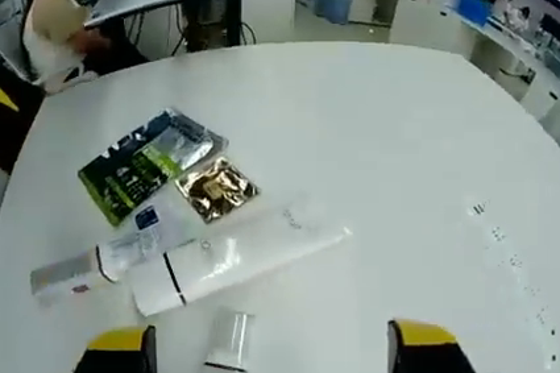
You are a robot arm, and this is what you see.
I need the width of the white tube at x=214, y=262.
Answer:
5 cm
